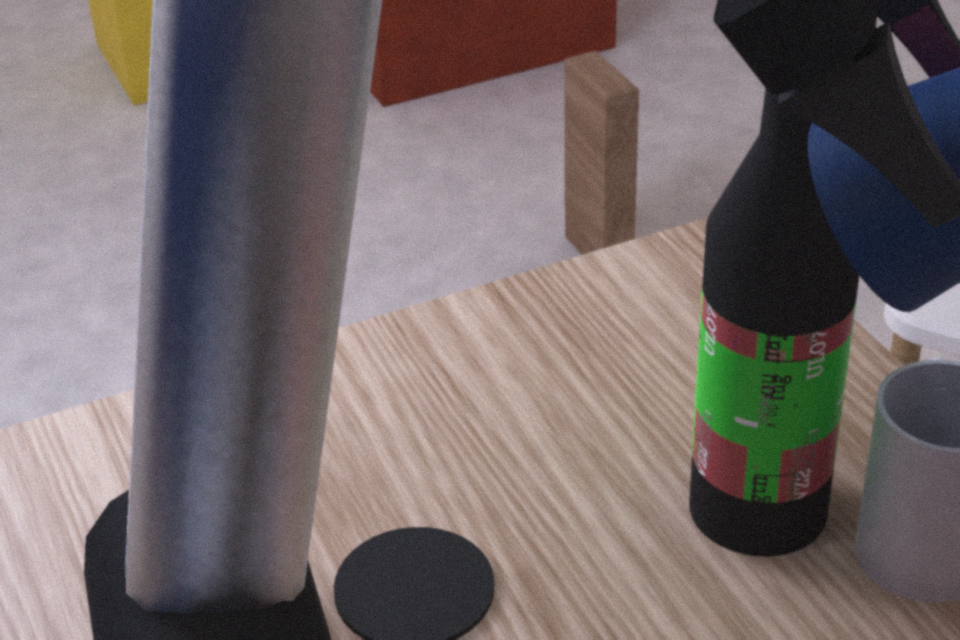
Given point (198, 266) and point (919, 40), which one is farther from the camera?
point (919, 40)

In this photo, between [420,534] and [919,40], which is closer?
[919,40]

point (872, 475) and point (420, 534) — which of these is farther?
point (420, 534)

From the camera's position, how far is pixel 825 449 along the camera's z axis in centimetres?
84.6

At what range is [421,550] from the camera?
88.5cm

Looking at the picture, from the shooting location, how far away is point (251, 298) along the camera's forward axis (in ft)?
1.618

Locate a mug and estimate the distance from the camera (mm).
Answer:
(914, 484), 807 mm

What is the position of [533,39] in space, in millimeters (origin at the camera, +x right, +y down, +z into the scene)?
(93, -486, 2847)

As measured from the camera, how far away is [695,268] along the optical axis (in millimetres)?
1090

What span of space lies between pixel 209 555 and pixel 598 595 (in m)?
0.351

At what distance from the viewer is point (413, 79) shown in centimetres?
278.6

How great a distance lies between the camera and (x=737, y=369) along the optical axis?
810 mm

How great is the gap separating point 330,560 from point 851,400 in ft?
1.070

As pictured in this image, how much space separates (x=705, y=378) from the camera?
0.836 metres

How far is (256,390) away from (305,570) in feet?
0.349

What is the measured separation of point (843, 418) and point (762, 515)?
5.19 inches

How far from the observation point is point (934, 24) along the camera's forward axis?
598 mm

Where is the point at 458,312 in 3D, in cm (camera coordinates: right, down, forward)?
(-1.4, -0.5, 106.0)
